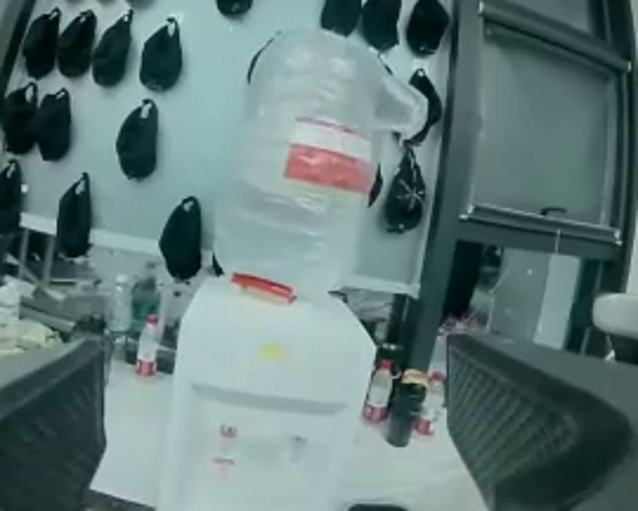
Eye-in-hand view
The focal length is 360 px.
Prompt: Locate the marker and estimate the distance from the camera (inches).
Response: This photo doesn't show any marker.

Prompt: Compute the norm of the vector from pixel 112,403 to pixel 8,24. I need it in inches.
Response: The Euclidean distance from pixel 112,403 to pixel 8,24 measures 53.4 in.

Prompt: Point to the dispenser.
Response: 258,471

Prompt: Camera-to-pixel 386,27 range (inches)?
Response: In camera coordinates, pixel 386,27 has a depth of 43.1 in.

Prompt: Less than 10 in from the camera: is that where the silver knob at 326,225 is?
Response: I can't answer that: there isn't a silver knob in the photo.

